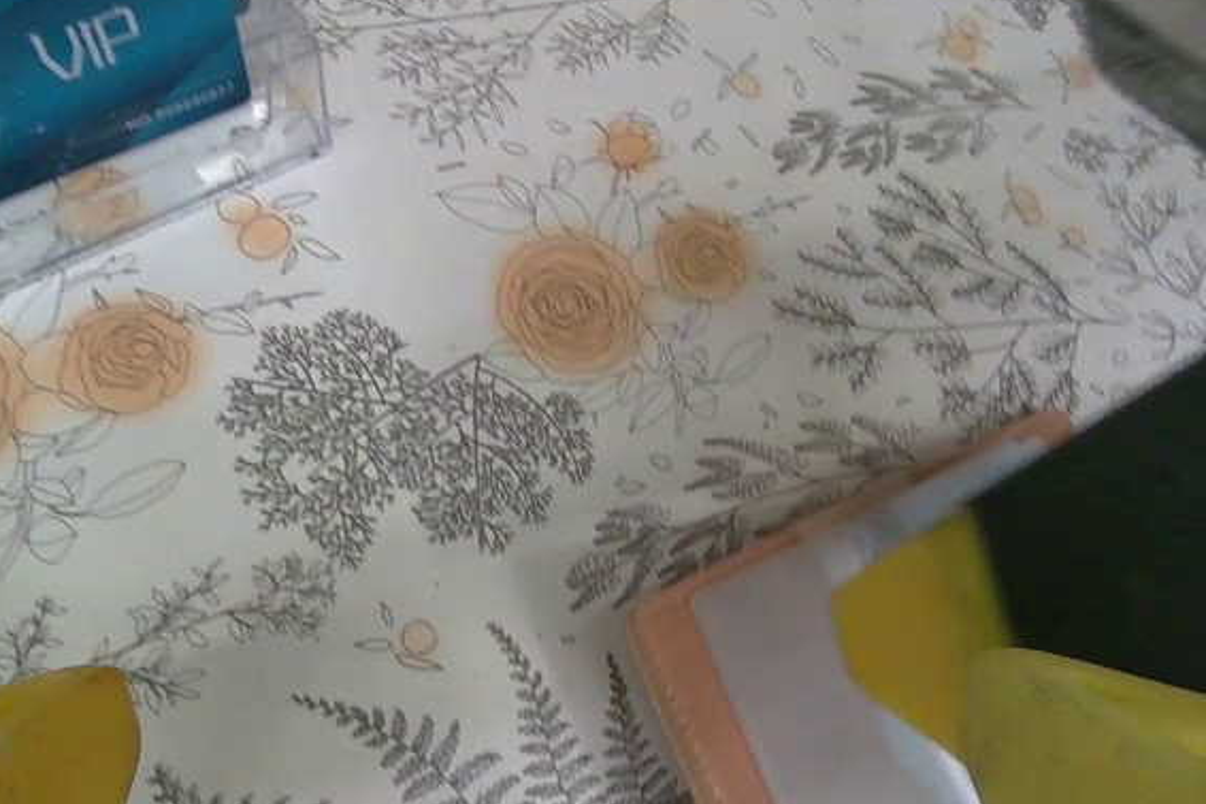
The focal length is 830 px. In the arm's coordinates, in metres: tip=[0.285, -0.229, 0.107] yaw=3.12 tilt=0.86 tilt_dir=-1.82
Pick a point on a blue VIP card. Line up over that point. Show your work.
Blue VIP card: at (1, 73)
Spot straight below the gripper: (439, 715)
Error right in the image: about -0.097 m
Error up in the image: about 0.119 m
Image right, in the arm's axes = (cos(yaw), sin(yaw)) = (cos(3.12), sin(3.12)) = (-1.000, 0.022)
Image up, in the arm's axes = (-sin(yaw), cos(yaw)) = (-0.022, -1.000)
Move = error right * image right + error up * image up = -0.097 * (-1.000, 0.022) + 0.119 * (-0.022, -1.000) = (0.094, -0.121) m
Target = tip + move = (0.285, -0.229) + (0.094, -0.121) = (0.379, -0.350) m
Distance to move = sqrt(0.094^2 + (-0.121)^2) = 0.153 m
Lined up before the move (within 0.02 m)? 0.153 >= 0.02, so no
